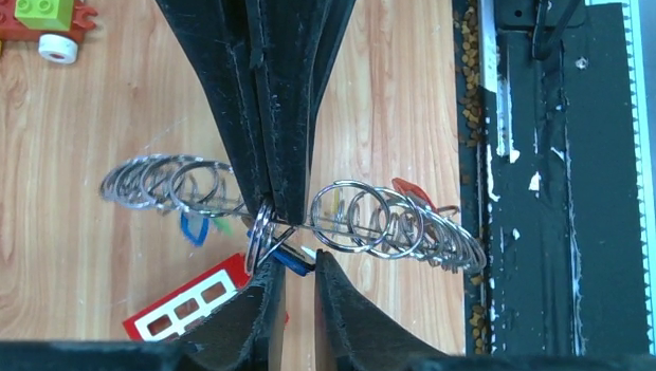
(1) From the camera, how far is the point at (219, 333) in cm? Answer in JSON.
Solution: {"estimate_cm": 8.0}
(2) Estimate, in the real 3D scene, the distance from the point at (158, 289) to the point at (436, 34). (in cm) Answer in JSON.
Solution: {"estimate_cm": 30.5}
(3) From where this photo was taken, how far away is the point at (352, 152) in cm? Answer in JSON.
Solution: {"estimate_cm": 36.8}
(4) Estimate depth: the point at (158, 289). (in cm) Answer in JSON.
Solution: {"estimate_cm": 34.3}
(5) Find out if the point at (25, 247) is farther than 50 cm from the camera
Answer in JSON.
Solution: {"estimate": false}
(6) How much is the distance from the point at (25, 247) to the point at (219, 333) in cm? Answer in JSON.
Solution: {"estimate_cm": 34.4}
(7) Is the point at (126, 155) in excess of 20 cm from the lens? Answer in JSON.
Solution: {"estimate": true}
(8) Work out how far the point at (436, 34) is from the camera's viewpoint. (in cm) Answer in JSON.
Solution: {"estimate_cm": 38.9}
